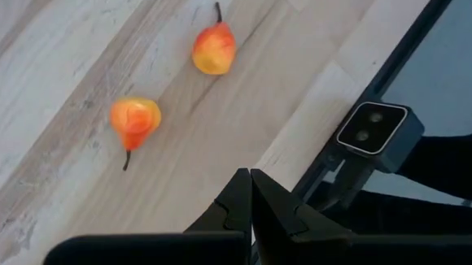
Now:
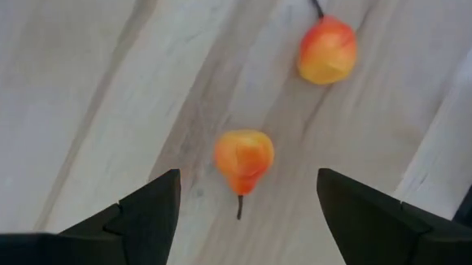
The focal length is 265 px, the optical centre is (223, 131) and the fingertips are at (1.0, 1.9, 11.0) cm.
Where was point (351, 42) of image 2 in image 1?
[229, 46]
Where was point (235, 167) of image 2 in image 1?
[125, 125]
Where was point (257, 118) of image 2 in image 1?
[156, 90]
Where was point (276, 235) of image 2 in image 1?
[156, 187]
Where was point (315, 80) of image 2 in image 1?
[203, 70]
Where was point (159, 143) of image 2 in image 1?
[64, 96]
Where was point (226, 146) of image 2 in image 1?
[121, 107]
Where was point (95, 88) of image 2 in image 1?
[3, 33]
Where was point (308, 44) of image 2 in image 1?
[200, 40]
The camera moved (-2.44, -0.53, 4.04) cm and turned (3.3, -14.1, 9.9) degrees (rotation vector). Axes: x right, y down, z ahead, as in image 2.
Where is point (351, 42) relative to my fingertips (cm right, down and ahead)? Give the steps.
Match in image 1: (229, 46)
Lens distortion: small
Without the rotation = (229, 46) rotated by (-3.3, 14.1, -9.9) degrees = (281, 55)
Disparity in x = 281 - 351 = -70 px
Pixels from centre = 281 - 223 = 58 px
Depth = (focal length * move right - pixels from centre * move ahead) / disparity = (265 * (-2.44) - 58 * 4.04) / (-70) = (-646.6 - 234.32) / (-70) = -880.92 / (-70) = 12.6 cm
Right of the camera = (x - centre x) * depth / focal length = (351 - 223) * 12.6 / 265 = 6.1 cm
Down from the camera = (y - centre y) * depth / focal length = (42 - 131) * 12.6 / 265 = -4.2 cm
From the fingertips = (right, down, depth) - fingertips = (6.1, -4.2, 12.6) - (1.0, 1.9, 11.0) = (5.1, -6.1, 1.6) cm
If I closed now, would that point be between the fingertips? no
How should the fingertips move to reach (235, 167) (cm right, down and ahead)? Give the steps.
Match in image 1: (125, 125)
Lens distortion: small
Without the rotation = (125, 125) rotated by (-3.3, 14.1, -9.9) degrees = (196, 151)
Disparity in x = 196 - 235 = -39 px
Pixels from centre = 196 - 223 = -27 px
Depth = (focal length * move right - pixels from centre * move ahead) / disparity = (265 * (-2.44) - (-27) * 4.04) / (-39) = (-646.6 - (-109.08)) / (-39) = -537.52 / (-39) = 13.8 cm
Right of the camera = (x - centre x) * depth / focal length = (235 - 223) * 13.8 / 265 = 0.6 cm
Down from the camera = (y - centre y) * depth / focal length = (167 - 131) * 13.8 / 265 = 1.9 cm
From the fingertips = (right, down, depth) - fingertips = (0.6, 1.9, 13.8) - (1.0, 1.9, 11.0) = (-0.4, 0.0, 2.8) cm
If I closed now, would that point be between the fingertips? no
